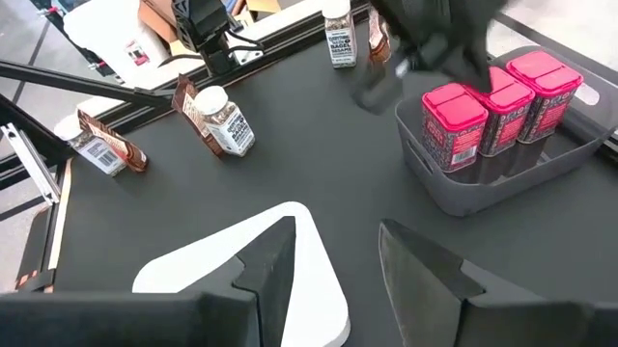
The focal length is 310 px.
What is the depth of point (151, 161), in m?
0.547
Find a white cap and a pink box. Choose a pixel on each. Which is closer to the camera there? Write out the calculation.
White cap: pixel (210, 99), depth ≈ 42.3 cm
Pink box: pixel (454, 112), depth ≈ 33.6 cm
Comparison: 33.6 < 42.3
Closer to the camera: pink box
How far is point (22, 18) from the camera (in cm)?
397.7
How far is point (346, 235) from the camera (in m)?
0.379
